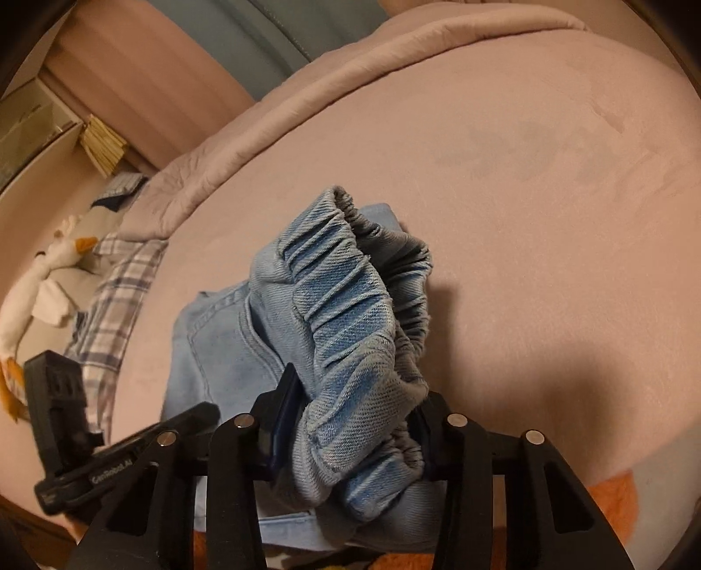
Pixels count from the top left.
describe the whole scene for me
a black gripper is holding a bunched-up piece of light blue denim with a gathered elastic waistband over a pinkish bed. off to the left there's a white plush toy with orange parts next to some plaid fabric. curtains hang in the background.
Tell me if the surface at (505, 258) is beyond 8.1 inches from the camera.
No
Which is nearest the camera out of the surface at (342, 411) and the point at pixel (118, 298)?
The surface at (342, 411)
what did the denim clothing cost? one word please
unknown
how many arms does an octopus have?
eight arms
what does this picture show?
a black two-jawed gripper holding blue denim clothing above a bed with pinkish bedding.
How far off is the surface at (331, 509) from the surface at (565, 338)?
4.8 inches
